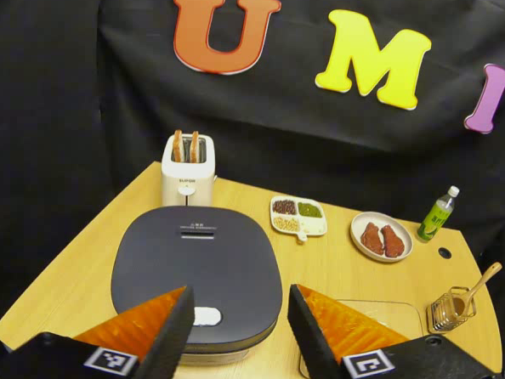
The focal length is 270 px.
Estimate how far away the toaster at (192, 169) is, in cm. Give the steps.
Physical size ~ 11.0 cm
Endpoints: (161, 169), (214, 169)
Apparent size = 214 - 161 = 53 px
Depth = focal length * physical size / apparent size = 270 * 11.0 / 53 = 56.0 cm
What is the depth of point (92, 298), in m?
0.375
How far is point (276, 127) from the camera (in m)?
0.801
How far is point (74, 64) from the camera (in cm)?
60.4
